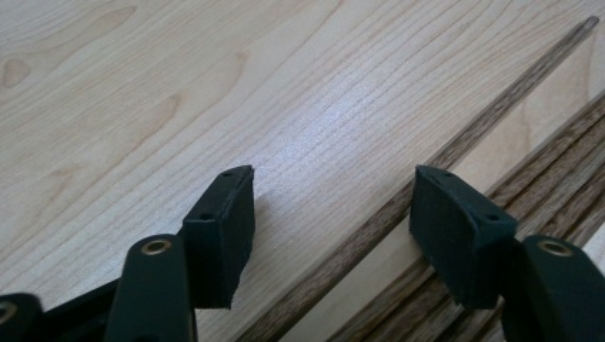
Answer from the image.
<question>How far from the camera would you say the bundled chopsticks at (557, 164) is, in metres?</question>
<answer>From where the picture was taken, the bundled chopsticks at (557, 164) is about 0.110 metres away.</answer>
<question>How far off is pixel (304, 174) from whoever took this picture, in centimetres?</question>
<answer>The estimated depth of pixel (304, 174) from the camera is 11.4 centimetres.</answer>
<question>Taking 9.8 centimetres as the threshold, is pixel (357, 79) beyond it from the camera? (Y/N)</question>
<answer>Y</answer>
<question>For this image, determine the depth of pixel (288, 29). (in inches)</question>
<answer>The estimated depth of pixel (288, 29) from the camera is 5.5 inches.</answer>
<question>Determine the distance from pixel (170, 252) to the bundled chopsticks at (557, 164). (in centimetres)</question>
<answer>The straight-line distance between pixel (170, 252) and the bundled chopsticks at (557, 164) is 13.0 centimetres.</answer>
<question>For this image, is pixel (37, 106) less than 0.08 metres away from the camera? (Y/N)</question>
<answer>N</answer>
